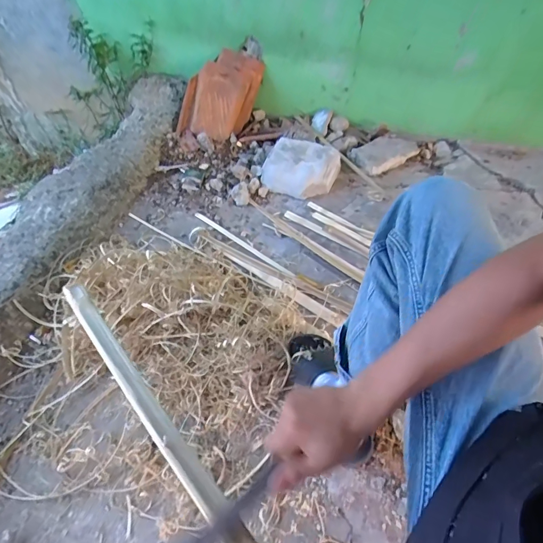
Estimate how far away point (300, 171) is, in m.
1.302
